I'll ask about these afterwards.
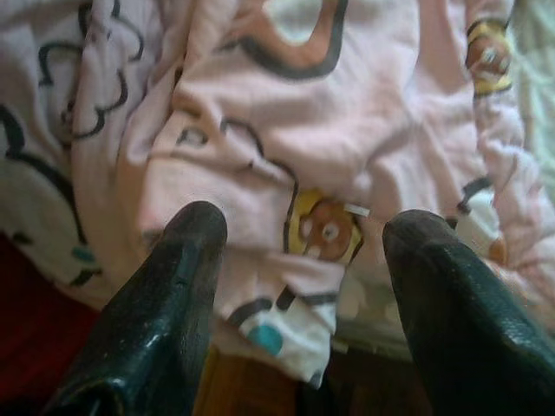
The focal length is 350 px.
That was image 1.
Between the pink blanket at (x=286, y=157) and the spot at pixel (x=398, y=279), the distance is 11.9 centimetres.
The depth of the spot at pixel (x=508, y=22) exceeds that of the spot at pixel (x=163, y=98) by 8.1 centimetres.
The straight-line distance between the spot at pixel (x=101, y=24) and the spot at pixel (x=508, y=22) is 31.7 centimetres.
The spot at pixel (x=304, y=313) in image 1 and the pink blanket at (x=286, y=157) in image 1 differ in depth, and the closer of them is the pink blanket at (x=286, y=157) in image 1.
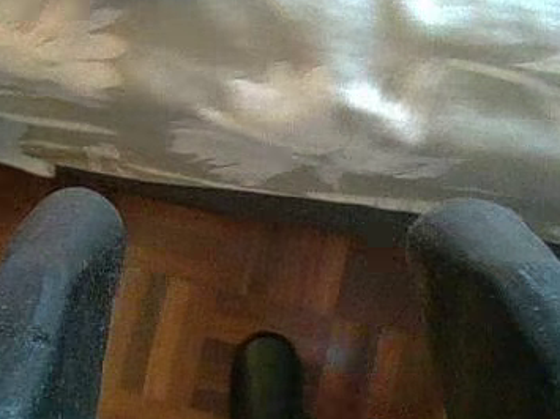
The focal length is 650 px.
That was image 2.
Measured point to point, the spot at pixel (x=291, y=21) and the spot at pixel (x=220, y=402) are 49.7 centimetres apart.
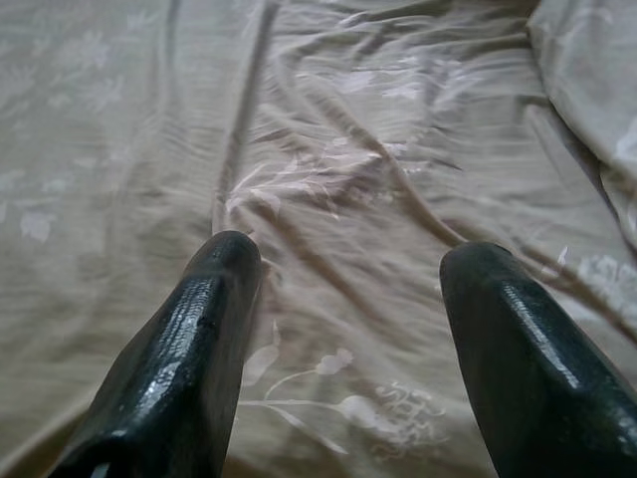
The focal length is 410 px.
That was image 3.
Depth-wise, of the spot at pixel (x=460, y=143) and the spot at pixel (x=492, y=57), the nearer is the spot at pixel (x=460, y=143).
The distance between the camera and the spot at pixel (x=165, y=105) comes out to 45.9 centimetres.
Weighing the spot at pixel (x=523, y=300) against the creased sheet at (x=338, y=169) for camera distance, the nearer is the spot at pixel (x=523, y=300).
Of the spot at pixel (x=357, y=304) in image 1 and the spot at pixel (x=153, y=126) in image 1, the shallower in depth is the spot at pixel (x=153, y=126) in image 1.
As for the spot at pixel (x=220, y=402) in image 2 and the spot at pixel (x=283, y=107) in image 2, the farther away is the spot at pixel (x=220, y=402) in image 2.
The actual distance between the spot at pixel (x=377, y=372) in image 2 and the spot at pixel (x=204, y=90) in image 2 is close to 47.2 centimetres.
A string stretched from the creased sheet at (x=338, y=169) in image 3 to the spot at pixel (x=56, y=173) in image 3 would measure 28.4 centimetres.
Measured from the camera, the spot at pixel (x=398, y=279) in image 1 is 9.4 centimetres away.
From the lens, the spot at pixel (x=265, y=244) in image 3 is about 33.8 centimetres away.
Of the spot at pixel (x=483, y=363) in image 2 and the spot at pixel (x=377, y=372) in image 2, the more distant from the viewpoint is the spot at pixel (x=377, y=372) in image 2.
